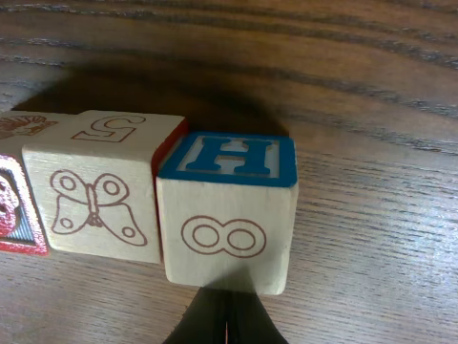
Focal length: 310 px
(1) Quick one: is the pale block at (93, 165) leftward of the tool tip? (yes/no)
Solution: yes
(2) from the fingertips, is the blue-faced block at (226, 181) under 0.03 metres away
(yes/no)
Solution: no
